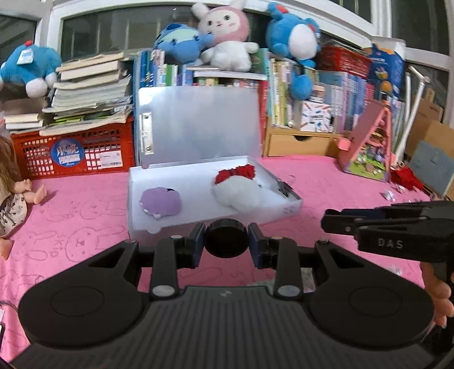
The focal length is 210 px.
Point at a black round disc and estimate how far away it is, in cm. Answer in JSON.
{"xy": [226, 236], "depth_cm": 13.7}
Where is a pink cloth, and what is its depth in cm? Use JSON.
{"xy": [81, 220], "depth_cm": 30.9}
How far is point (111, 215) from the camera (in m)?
0.338
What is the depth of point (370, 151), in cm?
55.3
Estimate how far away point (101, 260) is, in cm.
7.6
